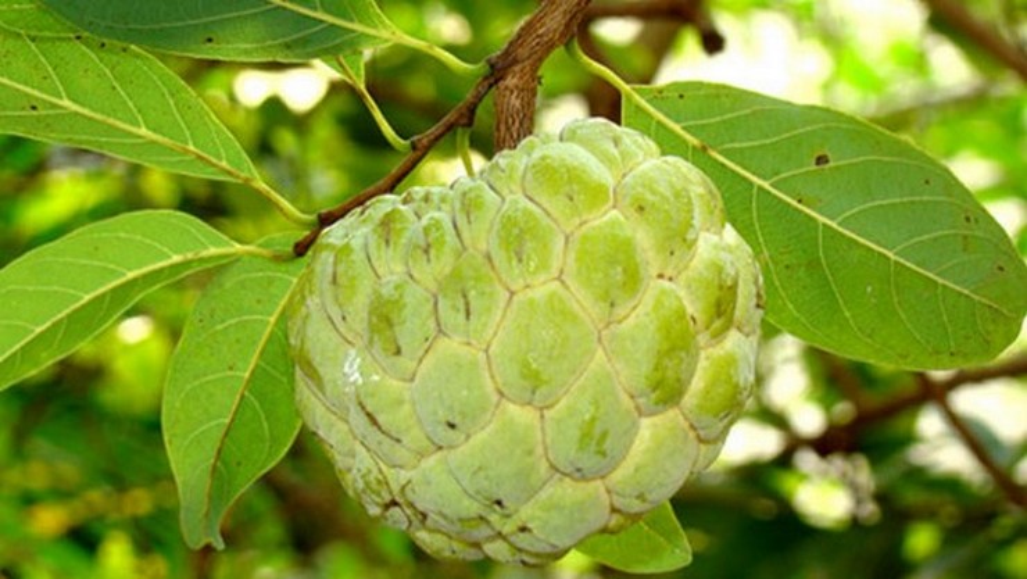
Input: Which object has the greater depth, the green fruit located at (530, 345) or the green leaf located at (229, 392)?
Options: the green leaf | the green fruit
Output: the green leaf
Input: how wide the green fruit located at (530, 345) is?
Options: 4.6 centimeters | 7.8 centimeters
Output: 7.8 centimeters
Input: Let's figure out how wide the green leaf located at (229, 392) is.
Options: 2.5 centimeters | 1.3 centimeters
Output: 2.5 centimeters
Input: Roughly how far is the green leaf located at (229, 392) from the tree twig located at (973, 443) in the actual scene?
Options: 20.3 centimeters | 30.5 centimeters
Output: 30.5 centimeters
